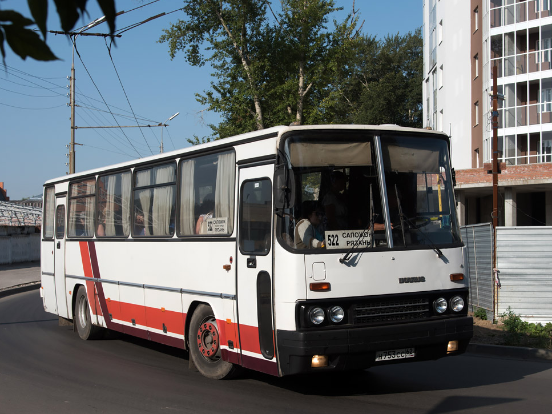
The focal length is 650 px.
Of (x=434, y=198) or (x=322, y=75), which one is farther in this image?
(x=322, y=75)

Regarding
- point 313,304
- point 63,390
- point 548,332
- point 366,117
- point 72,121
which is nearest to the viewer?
point 313,304

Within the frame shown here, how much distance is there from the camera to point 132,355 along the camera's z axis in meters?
11.3

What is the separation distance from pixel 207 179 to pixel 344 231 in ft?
8.54

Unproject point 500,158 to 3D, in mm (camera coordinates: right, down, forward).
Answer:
(14390, -3115, 42097)

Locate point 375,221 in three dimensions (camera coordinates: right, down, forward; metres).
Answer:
(1.16, 0.17, 7.64)

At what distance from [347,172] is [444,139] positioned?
1667 millimetres

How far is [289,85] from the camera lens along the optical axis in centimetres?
3915

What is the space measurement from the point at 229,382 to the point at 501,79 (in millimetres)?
37635

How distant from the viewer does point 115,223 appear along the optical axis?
11909 mm

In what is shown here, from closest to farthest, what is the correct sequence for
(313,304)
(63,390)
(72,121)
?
(313,304) → (63,390) → (72,121)

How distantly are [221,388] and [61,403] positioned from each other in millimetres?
1965

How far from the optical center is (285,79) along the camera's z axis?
4146 centimetres

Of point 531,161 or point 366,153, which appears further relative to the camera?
point 531,161

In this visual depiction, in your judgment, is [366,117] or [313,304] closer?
[313,304]

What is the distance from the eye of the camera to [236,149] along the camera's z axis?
858cm

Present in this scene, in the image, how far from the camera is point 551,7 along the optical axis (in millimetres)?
39939

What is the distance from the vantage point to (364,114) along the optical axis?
6983cm

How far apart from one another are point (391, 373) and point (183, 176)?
13.8 ft

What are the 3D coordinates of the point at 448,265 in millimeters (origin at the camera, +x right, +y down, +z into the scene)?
(2082, 707, 7904)

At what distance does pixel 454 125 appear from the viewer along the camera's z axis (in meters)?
49.1

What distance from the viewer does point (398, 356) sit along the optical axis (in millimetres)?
7486

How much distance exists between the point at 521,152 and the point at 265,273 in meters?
37.9
